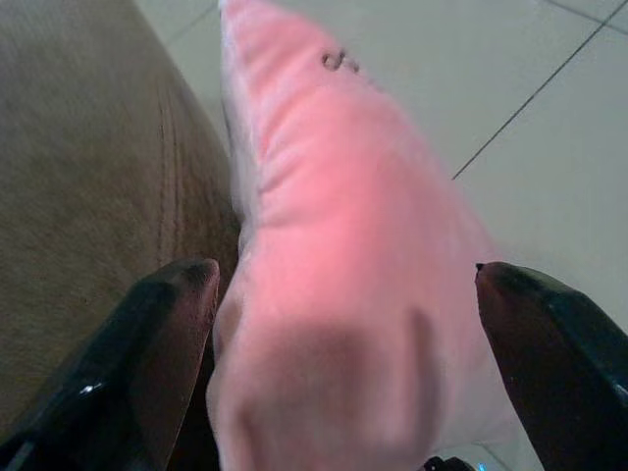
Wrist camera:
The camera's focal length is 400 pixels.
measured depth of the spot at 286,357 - 12.3 cm.
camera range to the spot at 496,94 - 51.4 cm.
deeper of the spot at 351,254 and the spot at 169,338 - The spot at 351,254.
